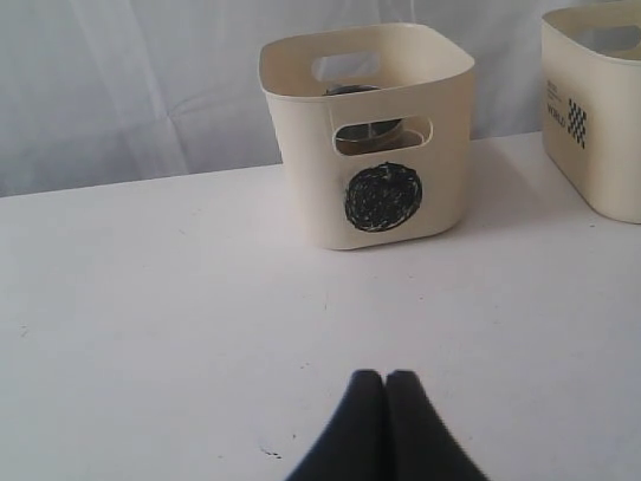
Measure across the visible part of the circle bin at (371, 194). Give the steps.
Physical size ≈ 15.8 cm
Opposite edges: (280, 148), (469, 121)
Size in the image = √((469 - 280)² + (148 - 121)²) = 191 px
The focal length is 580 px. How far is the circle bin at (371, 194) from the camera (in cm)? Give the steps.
Distance from the camera = focal length · physical size / size in the image = 580 · 15.8 / 191 = 48.0 cm
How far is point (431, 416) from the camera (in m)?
0.10
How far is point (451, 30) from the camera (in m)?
0.72
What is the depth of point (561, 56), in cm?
54.6
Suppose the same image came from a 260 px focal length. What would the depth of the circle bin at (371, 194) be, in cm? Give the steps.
Distance from the camera = focal length · physical size / size in the image = 260 · 15.8 / 191 = 21.5 cm
